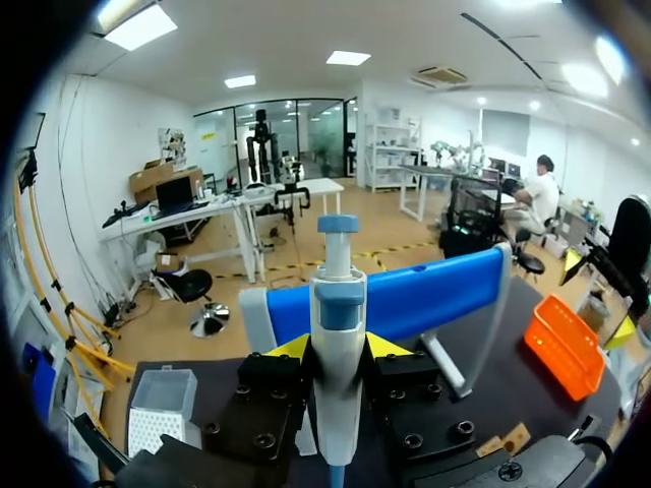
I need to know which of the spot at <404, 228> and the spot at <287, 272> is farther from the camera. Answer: spot at <404, 228>
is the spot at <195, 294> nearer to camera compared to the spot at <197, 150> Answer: yes
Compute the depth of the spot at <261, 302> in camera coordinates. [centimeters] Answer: 14
